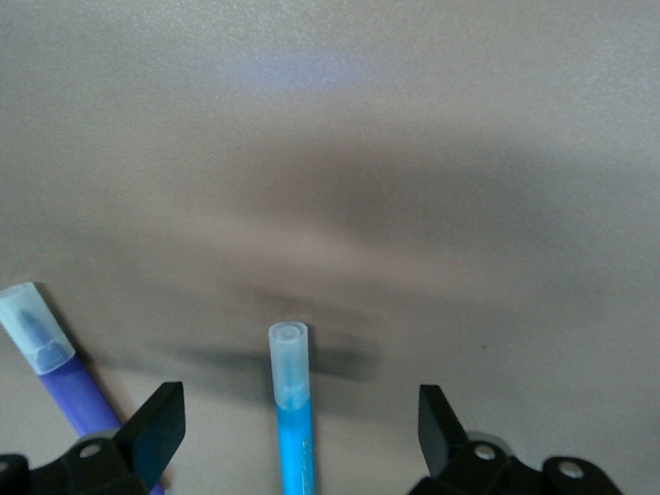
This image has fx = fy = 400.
> If I wanted my jaws lined up with the purple pen, how far would I slide sideways?
For the purple pen: 104 mm to the left.
> How deep is the blue marker relative to the fingertips, in the gripper's pointing direction?
8 mm.
> Quick one: lateral offset from the jaws to the blue marker?
Roughly 5 mm to the left for the blue marker.
> how far is the purple pen off the gripper line vertically in the hand cam
Estimate: 13 mm up.
> please estimate depth for the purple pen
162 mm or so.
